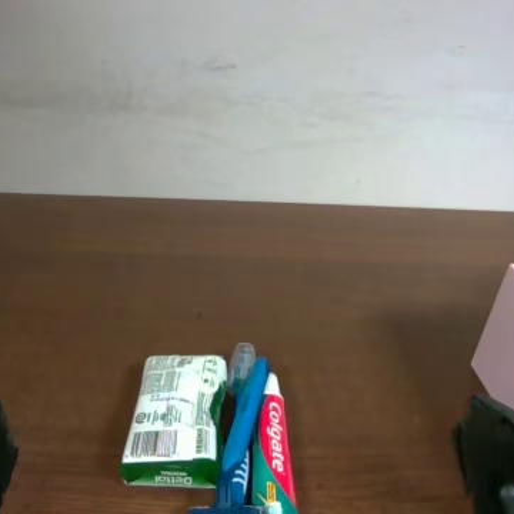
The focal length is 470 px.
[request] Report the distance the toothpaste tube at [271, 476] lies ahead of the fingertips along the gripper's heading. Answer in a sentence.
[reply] Measured along the approach axis, the fingertips are short of the toothpaste tube at [271, 476] by 10.3 centimetres.
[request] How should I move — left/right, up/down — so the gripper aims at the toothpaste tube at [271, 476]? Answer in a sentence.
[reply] Centering the claw on the toothpaste tube at [271, 476] means moving it 1.7 centimetres right and 14.4 centimetres down.
